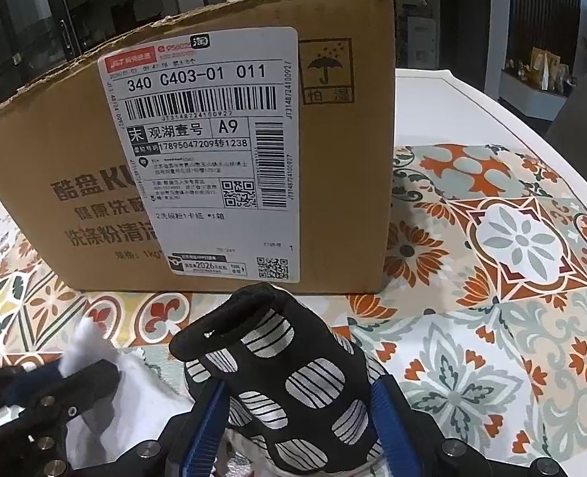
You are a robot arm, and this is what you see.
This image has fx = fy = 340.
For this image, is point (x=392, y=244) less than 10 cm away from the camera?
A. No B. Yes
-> A. No
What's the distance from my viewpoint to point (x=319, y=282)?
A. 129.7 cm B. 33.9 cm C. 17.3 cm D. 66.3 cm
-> C. 17.3 cm
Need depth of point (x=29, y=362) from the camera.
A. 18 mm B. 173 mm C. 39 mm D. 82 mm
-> B. 173 mm
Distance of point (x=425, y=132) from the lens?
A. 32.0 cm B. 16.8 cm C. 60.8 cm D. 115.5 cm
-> A. 32.0 cm
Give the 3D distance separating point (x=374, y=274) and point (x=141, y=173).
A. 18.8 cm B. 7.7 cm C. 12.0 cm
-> C. 12.0 cm
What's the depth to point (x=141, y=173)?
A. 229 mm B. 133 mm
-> B. 133 mm
